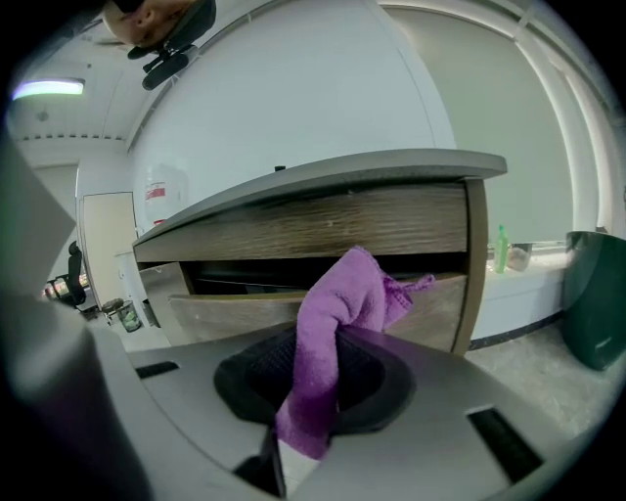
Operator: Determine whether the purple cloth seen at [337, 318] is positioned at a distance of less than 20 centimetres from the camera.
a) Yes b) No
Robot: a
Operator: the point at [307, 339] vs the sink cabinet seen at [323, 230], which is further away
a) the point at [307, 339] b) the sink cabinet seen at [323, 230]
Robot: b
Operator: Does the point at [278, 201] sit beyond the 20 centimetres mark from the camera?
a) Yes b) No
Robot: b
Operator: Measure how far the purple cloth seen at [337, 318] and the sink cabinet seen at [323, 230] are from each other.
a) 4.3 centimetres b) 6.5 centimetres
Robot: b
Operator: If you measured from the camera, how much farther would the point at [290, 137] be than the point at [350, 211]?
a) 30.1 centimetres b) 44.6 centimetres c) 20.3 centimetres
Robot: b
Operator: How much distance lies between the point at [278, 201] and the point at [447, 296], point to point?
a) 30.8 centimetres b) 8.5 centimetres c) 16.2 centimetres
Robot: c
